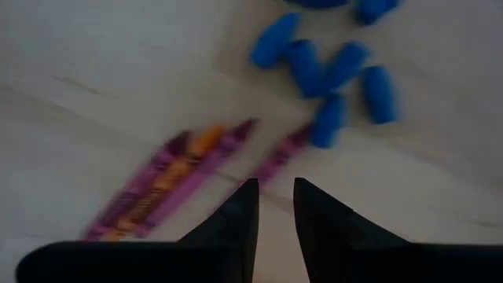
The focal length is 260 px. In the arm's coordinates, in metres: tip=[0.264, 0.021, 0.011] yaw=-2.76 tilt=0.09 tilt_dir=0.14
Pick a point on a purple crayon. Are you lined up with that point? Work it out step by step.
Purple crayon: pixel (234, 140)
Where the gripper would land: (278, 164)
Error right in the picture: about -0.022 m
Error up in the picture: about 0.013 m
Picture right, in the arm's axes = (cos(yaw), sin(yaw)) = (cos(-2.76), sin(-2.76)) = (-0.928, -0.372)
Picture up, in the arm's axes = (-sin(yaw), cos(yaw)) = (0.372, -0.928)
Move = error right * picture right + error up * picture up = -0.022 * (-0.928, -0.372) + 0.013 * (0.372, -0.928) = (0.025, -0.004) m
Target = tip + move = (0.264, 0.021) + (0.025, -0.004) = (0.289, 0.017) m
Distance to move = sqrt(0.025^2 + (-0.004)^2) = 0.025 m
Lined up (within 0.02 m)? 0.025 >= 0.02, so no
